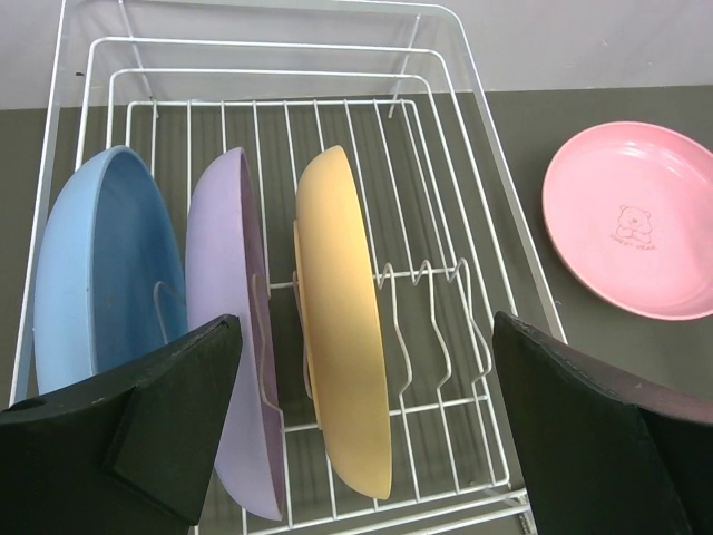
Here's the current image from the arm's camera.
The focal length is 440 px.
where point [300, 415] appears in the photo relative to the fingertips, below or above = Below.
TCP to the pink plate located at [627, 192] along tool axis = 283 mm.
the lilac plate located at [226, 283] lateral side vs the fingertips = Left.
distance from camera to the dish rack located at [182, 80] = 400 mm.
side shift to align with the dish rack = 171 mm to the left.
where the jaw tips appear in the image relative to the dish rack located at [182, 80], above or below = Below.
